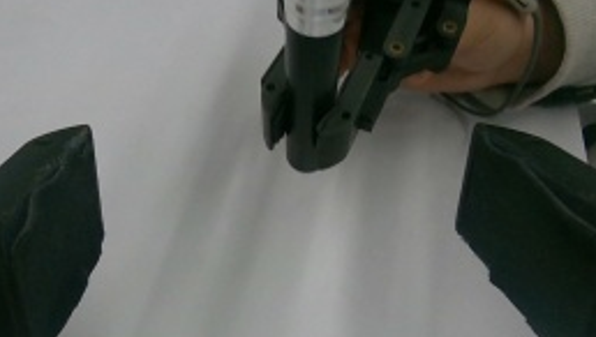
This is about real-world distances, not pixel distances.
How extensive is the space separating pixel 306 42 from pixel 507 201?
0.237 feet

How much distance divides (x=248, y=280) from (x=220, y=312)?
2.2 centimetres

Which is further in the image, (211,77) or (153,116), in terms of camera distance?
(211,77)

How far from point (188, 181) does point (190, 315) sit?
8.2 centimetres

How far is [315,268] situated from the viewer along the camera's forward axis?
0.265 metres

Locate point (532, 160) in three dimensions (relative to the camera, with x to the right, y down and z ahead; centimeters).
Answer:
(3.9, -0.1, 8.9)

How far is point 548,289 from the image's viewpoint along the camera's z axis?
84mm

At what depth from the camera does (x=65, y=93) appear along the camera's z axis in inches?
12.74

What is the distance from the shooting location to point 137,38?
14.41 inches

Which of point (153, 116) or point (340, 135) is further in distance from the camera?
point (153, 116)

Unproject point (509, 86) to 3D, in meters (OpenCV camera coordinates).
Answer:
(0.123, -0.048, 0.309)

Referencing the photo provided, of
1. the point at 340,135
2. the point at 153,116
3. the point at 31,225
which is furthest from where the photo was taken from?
the point at 153,116

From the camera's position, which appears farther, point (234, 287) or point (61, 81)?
point (61, 81)

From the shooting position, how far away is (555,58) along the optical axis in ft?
0.980

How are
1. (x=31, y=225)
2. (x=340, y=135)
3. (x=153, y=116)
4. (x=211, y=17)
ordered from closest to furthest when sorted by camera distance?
(x=31, y=225), (x=340, y=135), (x=153, y=116), (x=211, y=17)

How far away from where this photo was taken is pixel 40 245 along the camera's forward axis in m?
0.073

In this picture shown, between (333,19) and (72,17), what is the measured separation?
0.314 meters

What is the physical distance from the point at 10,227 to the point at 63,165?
1.8 cm

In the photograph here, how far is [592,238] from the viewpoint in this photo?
75 mm

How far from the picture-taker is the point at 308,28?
0.135m

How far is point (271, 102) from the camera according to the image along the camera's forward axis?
172 millimetres

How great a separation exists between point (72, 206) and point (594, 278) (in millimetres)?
82

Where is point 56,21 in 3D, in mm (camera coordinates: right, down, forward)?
(-186, -113, 369)
